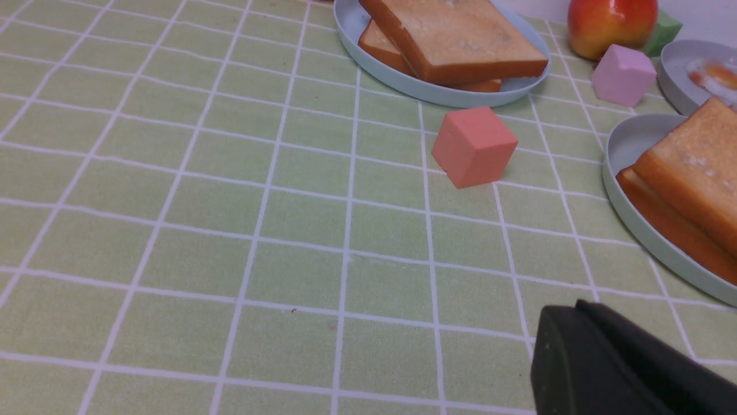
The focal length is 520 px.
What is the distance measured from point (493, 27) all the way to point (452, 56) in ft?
0.23

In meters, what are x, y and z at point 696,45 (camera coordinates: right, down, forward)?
(0.336, -0.175, 0.539)

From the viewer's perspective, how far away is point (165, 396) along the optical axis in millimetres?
208

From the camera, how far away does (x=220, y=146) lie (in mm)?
314

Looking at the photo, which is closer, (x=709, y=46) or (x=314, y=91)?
(x=314, y=91)

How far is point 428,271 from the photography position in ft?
0.92

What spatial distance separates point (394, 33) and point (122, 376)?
0.30m

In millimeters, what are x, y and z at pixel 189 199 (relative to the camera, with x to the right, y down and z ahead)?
(-98, -8, 281)

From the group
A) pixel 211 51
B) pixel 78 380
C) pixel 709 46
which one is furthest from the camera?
pixel 709 46

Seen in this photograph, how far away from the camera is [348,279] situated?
26.6 cm

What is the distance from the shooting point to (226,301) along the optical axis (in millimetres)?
243

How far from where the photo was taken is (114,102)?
323 millimetres

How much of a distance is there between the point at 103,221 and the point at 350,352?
139mm

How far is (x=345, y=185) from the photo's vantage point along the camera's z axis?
0.31m

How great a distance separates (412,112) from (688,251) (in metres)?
0.20

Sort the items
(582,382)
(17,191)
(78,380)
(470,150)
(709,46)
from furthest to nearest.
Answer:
(709,46) → (470,150) → (17,191) → (78,380) → (582,382)

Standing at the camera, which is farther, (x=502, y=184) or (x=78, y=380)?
(x=502, y=184)

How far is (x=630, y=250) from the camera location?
326 mm

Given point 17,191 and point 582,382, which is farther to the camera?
point 17,191

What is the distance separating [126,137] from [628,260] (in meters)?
0.31

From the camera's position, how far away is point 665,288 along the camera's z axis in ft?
1.01

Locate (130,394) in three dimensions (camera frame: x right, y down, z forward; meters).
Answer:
(-0.095, 0.071, 0.206)

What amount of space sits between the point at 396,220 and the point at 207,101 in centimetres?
15.0
